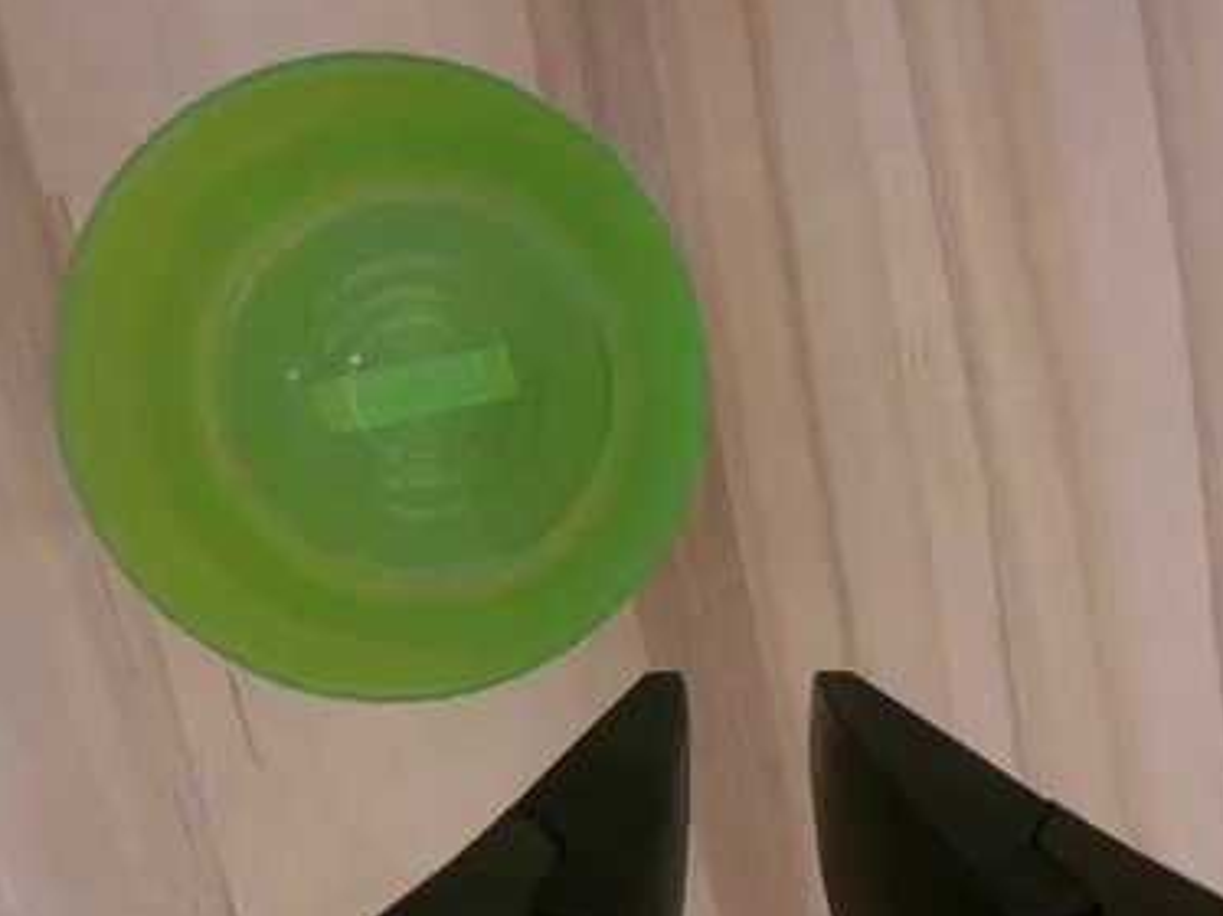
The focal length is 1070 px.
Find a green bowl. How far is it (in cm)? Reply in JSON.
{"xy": [377, 377], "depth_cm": 23.5}
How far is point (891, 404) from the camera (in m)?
0.259
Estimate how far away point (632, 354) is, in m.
0.240
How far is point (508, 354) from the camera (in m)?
0.238
